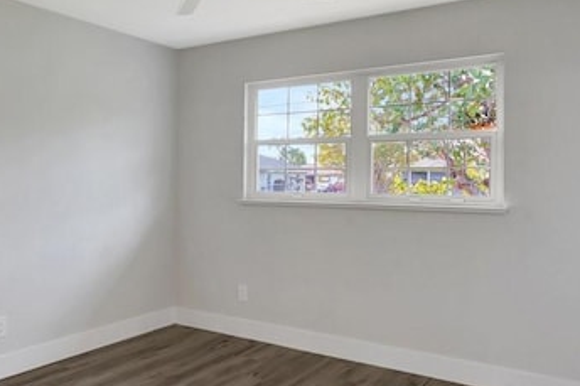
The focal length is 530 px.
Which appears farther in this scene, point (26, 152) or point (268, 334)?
point (268, 334)

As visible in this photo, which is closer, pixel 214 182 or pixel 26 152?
pixel 26 152

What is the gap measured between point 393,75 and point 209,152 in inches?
64.5

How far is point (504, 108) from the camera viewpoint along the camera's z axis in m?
3.49

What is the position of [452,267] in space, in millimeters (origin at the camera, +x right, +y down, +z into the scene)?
(1035, 487, 3615)

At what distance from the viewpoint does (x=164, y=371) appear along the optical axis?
349cm

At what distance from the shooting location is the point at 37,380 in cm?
321

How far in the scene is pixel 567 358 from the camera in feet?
10.8

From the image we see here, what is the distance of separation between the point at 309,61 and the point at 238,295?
198 cm

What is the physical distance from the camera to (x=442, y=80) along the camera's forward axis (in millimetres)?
3751

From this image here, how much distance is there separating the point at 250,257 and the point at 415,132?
161 centimetres

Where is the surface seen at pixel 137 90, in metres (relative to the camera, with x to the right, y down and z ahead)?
(-1.28, -0.85, 4.30)

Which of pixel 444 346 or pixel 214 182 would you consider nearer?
pixel 444 346

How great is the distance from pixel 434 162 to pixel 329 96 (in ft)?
3.14

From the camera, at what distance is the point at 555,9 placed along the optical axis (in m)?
3.34

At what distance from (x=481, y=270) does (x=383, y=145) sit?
1070 mm

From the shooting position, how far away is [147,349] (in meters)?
3.93

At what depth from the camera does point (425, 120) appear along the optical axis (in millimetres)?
3797

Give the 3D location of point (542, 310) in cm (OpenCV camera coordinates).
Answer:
(147, 71, 336)

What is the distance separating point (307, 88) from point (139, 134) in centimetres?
143

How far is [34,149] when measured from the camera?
3435 millimetres
